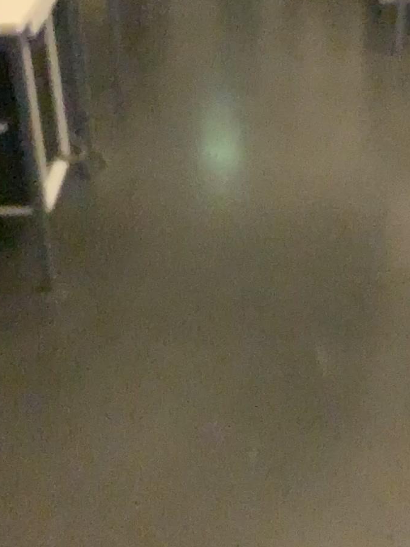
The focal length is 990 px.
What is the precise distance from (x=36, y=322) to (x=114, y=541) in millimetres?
840

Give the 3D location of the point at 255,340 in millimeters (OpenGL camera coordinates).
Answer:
(126, -167, -2461)

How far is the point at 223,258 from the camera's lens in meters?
2.83

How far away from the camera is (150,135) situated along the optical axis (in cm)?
366

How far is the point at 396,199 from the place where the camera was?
3.10 m

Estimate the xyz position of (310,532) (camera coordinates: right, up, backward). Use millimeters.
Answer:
(199, -489, -1870)

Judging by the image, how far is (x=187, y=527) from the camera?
6.22ft

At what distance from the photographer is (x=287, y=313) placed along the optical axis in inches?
101

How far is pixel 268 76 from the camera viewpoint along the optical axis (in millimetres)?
4210

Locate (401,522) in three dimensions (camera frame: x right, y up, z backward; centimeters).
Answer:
(38, -48, -188)

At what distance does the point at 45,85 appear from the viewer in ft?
9.63

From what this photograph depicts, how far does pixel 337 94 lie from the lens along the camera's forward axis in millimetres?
3981

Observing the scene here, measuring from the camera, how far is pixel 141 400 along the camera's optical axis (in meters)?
2.27
